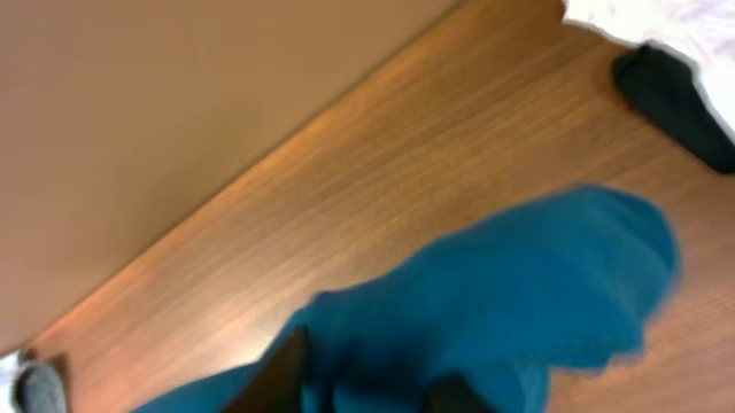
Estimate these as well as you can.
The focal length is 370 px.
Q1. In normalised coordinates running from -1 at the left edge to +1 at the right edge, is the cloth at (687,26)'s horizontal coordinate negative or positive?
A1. Positive.

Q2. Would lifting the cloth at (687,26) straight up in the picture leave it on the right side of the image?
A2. Yes.

